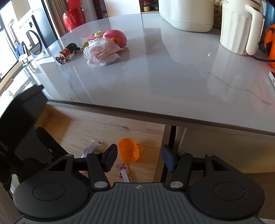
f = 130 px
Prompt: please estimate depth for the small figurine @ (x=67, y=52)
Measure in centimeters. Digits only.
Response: 23.7

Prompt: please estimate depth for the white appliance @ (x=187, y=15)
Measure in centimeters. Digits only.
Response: 21.4

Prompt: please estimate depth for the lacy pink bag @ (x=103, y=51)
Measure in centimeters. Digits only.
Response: 18.3

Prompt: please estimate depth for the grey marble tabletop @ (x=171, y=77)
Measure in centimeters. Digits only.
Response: 17.0

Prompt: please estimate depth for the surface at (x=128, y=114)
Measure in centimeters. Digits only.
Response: 14.6

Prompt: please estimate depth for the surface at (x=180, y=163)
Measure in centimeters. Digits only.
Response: 7.8

